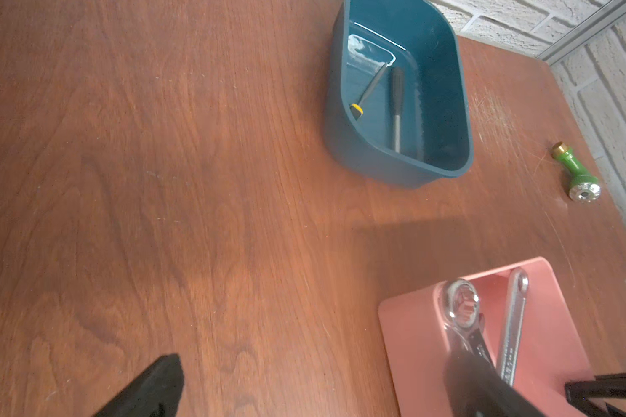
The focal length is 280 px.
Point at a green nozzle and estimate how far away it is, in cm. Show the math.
Pixel: (574, 173)
Endpoints: (565, 144), (589, 201)
Size in the image = √((589 - 565)² + (201 - 144)²) = 62 px
Physical size ≈ 10.1 cm
Depth = focal length · physical size / size in the image = 280 · 10.1 / 62 = 45.6 cm
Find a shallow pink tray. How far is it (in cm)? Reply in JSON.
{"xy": [413, 334], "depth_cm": 23.0}
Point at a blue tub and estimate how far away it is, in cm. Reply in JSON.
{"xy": [338, 133], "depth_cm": 28.2}
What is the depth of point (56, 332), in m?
0.181
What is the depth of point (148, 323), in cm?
20.1
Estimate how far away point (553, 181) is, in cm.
48.4
